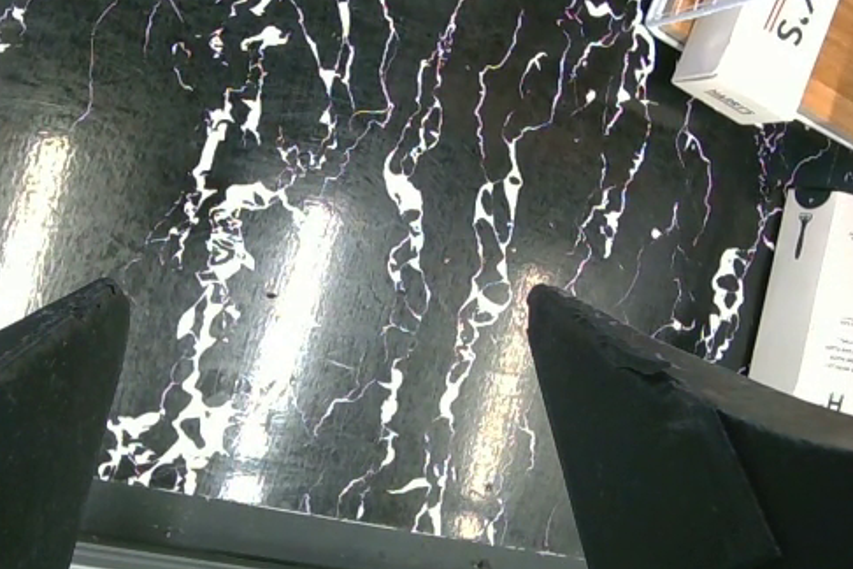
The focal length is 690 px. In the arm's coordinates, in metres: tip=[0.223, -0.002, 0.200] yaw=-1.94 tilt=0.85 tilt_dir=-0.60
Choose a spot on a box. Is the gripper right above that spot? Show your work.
Box: at (839, 239)
Spot straight below the gripper: (235, 233)
Offset right in the picture ~ 0.337 m
Offset up in the picture ~ -0.003 m
Picture right, in the arm's axes = (cos(yaw), sin(yaw)) = (cos(-1.94), sin(-1.94)) = (-0.361, -0.933)
Picture up, in the arm's axes = (-sin(yaw), cos(yaw)) = (0.933, -0.361)
Move = offset right * picture right + offset up * picture up = 0.337 * (-0.361, -0.933) + (-0.003) * (0.933, -0.361) = (-0.124, -0.313) m
New position = tip + move = (0.223, -0.002) + (-0.124, -0.313) = (0.099, -0.315) m
Distance to move = sqrt((-0.124)**2 + (-0.313)**2) = 0.337 m
Lined up (within 0.02 m)? 0.337 >= 0.02, so no
